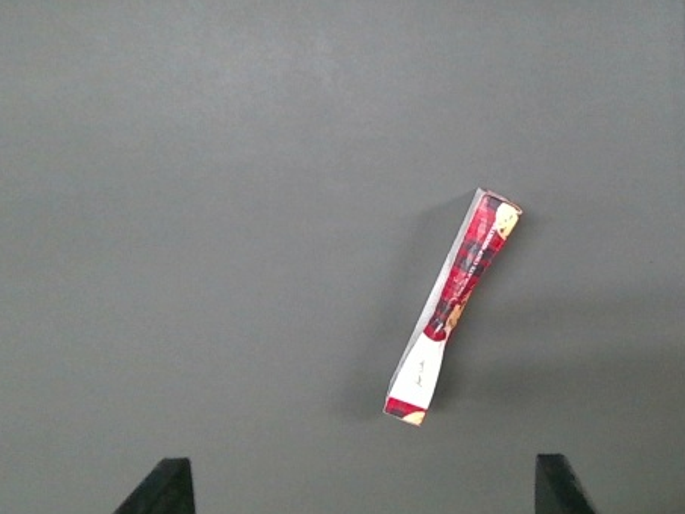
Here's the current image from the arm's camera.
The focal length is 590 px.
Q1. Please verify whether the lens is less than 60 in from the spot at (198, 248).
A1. Yes.

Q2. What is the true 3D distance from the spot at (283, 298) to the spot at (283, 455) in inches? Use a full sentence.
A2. Between the spot at (283, 298) and the spot at (283, 455), the distance is 7.3 in.

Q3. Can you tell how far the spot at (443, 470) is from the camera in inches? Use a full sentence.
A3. The spot at (443, 470) appears at a camera distance of 26.0 in.

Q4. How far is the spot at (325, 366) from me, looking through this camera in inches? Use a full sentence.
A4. Seen from the camera, the spot at (325, 366) lies at a depth of 25.7 in.

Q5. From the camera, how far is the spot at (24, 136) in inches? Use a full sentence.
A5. Looking through the camera, the spot at (24, 136) is about 25.2 in away.

